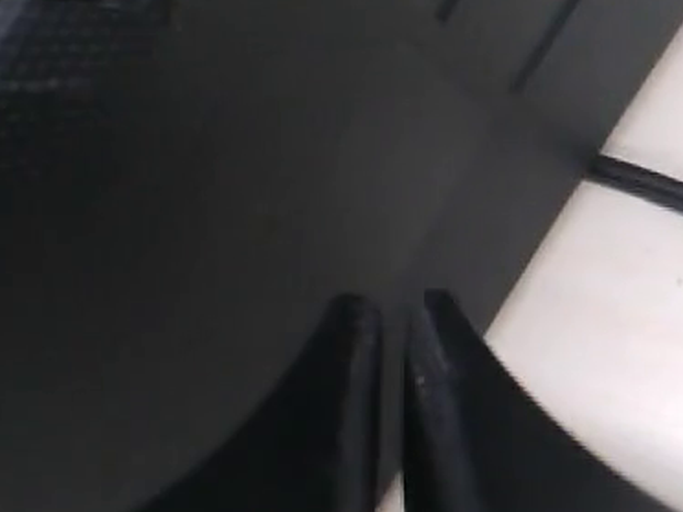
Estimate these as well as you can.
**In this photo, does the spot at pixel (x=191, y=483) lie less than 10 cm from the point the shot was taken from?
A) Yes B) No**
A) Yes

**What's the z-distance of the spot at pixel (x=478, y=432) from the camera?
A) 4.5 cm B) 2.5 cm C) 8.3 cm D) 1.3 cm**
C) 8.3 cm

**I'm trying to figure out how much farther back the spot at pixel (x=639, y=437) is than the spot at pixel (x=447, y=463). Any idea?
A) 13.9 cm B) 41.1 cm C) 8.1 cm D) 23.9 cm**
A) 13.9 cm

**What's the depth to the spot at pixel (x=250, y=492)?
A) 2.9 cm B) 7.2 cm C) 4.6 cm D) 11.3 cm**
B) 7.2 cm

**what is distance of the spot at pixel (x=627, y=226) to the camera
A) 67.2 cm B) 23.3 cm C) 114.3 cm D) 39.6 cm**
B) 23.3 cm

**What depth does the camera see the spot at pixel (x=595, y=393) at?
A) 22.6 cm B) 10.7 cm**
A) 22.6 cm

